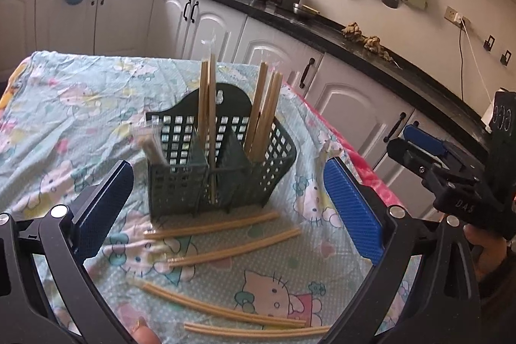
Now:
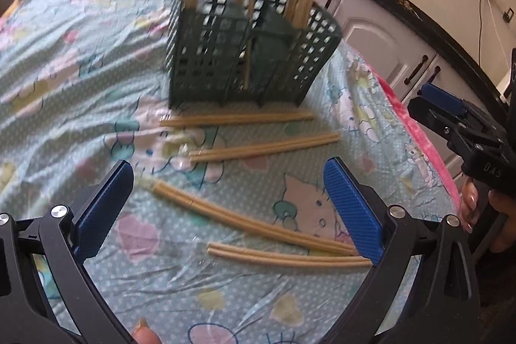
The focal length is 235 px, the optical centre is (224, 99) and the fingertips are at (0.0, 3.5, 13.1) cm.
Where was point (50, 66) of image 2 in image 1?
[49, 178]
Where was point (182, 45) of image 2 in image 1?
[155, 172]
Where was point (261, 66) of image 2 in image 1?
[225, 186]
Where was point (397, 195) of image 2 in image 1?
[355, 273]
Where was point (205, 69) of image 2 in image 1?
[179, 183]
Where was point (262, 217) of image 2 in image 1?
[225, 305]
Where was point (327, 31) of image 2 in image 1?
[284, 149]
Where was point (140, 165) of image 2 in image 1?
[132, 269]
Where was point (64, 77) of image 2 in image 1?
[63, 191]
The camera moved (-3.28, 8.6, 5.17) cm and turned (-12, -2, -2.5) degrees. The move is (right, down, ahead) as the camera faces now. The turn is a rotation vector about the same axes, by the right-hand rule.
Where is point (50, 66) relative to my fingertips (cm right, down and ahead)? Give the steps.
In image 1: (49, 178)
Lens distortion: too large to triangulate
Depth ≈ 22.3 cm
Right of the camera ≈ -20.9 cm
Down from the camera ≈ -4.0 cm
Offset = (right, down, depth) − fingertips = (-20.9, -4.0, 22.3) − (0.0, 3.5, 13.1) = (-20.9, -7.5, 9.2) cm
Between the fingers? no
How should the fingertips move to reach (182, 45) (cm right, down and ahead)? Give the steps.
In image 1: (155, 172)
Lens distortion: too large to triangulate
Depth ≈ 19.5 cm
Right of the camera ≈ -3.6 cm
Down from the camera ≈ -4.7 cm
Offset = (right, down, depth) − fingertips = (-3.6, -4.7, 19.5) − (0.0, 3.5, 13.1) = (-3.6, -8.2, 6.4) cm
Between the fingers? no
